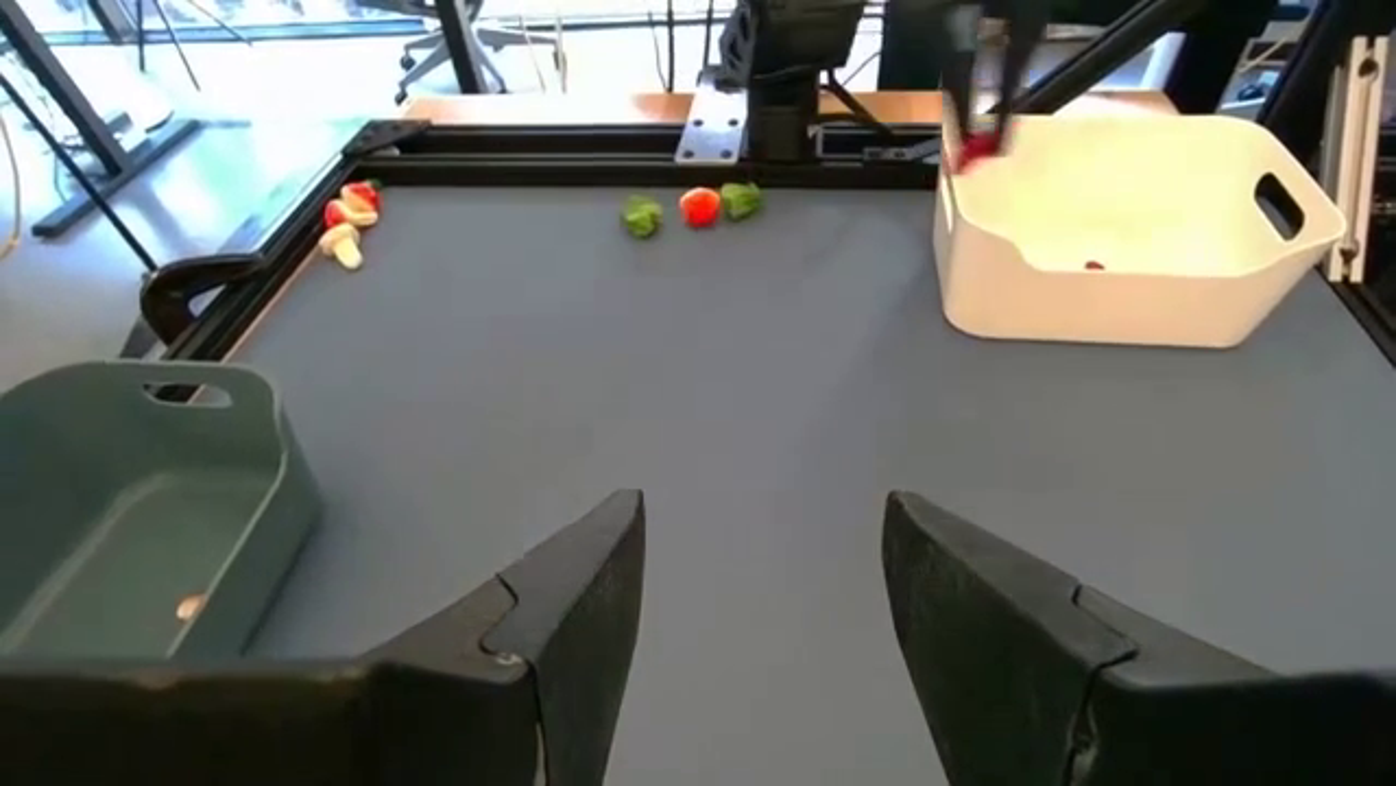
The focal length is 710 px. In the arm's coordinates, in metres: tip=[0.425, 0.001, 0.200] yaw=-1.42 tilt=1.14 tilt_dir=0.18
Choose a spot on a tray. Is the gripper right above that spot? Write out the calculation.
Tray: pixel (1135, 287)
Spot straight below the gripper: below the picture
Gap right in the picture ≈ 0.217 m
Gap up in the picture ≈ 0.255 m
Picture right, in the arm's axes = (cos(yaw), sin(yaw)) = (cos(-1.42), sin(-1.42)) = (0.150, -0.989)
Picture up, in the arm's axes = (-sin(yaw), cos(yaw)) = (0.989, 0.150)
Move = gap right · picture right + gap up · picture up = 0.217 · (0.150, -0.989) + 0.255 · (0.989, 0.150) = (0.285, -0.176) m
New position = tip + move = (0.425, 0.001) + (0.285, -0.176) = (0.710, -0.175) m
Distance to move = √(0.285² + (-0.176)²) = 0.335 m
Lined up (within 0.02 m)? 0.335 ≥ 0.02, so no
